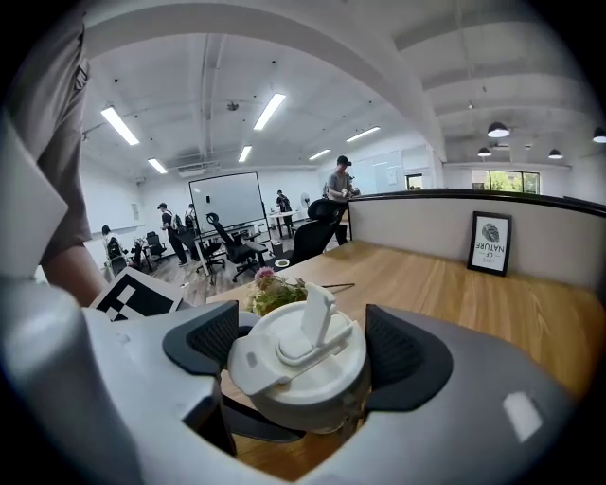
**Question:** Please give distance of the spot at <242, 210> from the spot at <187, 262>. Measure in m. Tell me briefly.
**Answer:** My estimate is 2.69 metres.

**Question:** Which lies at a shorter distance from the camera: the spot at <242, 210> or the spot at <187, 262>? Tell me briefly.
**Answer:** The spot at <242, 210>, by the look of it.

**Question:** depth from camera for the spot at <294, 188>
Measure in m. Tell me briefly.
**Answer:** Close to 6.11 metres.

